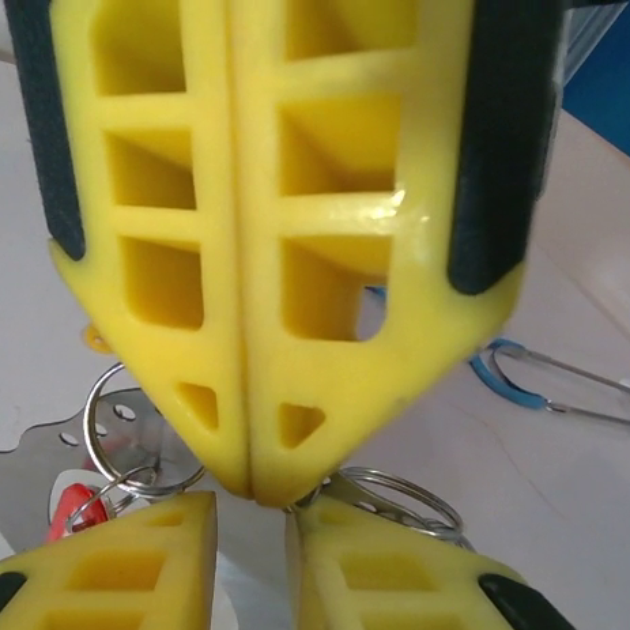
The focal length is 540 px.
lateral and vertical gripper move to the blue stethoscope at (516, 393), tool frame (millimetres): 200 right, 153 down
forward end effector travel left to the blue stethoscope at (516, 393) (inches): 10.5
